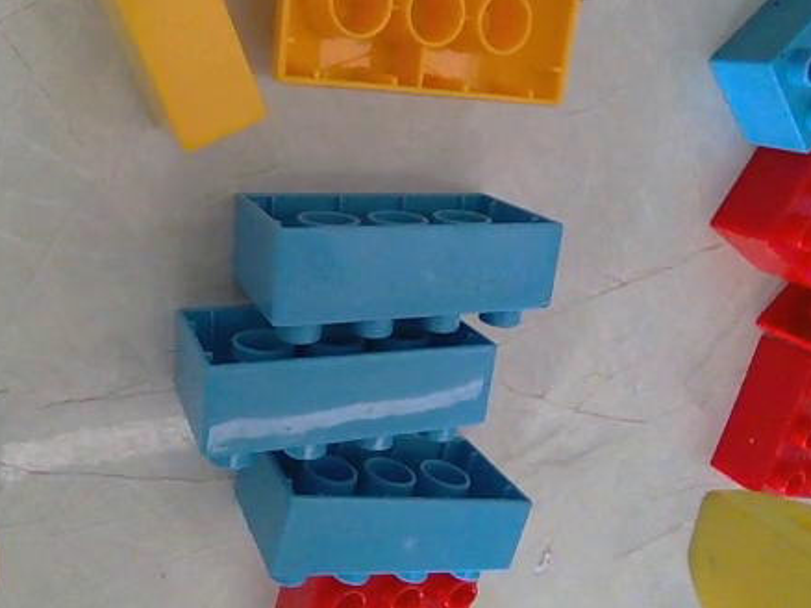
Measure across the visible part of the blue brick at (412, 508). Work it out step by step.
Real size ≈ 6.7 cm
Opposite edges: (246, 514), (531, 504)
Apparent size = √((531 - 246)² + (514 - 504)²) = 285 px
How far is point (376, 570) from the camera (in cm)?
16.2
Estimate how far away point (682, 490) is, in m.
0.244
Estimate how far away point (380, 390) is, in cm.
14.8
